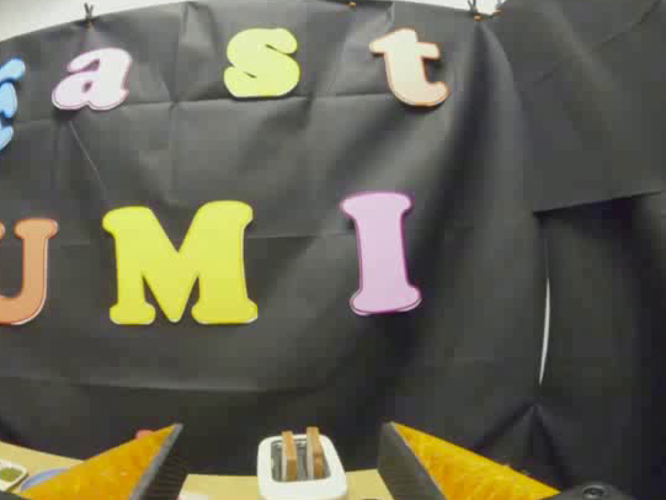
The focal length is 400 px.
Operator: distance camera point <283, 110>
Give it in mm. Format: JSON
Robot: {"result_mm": 924}
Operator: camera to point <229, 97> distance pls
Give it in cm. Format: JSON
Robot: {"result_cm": 91.3}
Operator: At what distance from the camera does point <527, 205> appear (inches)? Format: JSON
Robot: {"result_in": 35.5}
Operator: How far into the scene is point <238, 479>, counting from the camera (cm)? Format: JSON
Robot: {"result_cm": 67.0}
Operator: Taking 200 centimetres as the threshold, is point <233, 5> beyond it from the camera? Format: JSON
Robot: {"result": false}
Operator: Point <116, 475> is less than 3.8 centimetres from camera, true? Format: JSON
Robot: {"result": false}
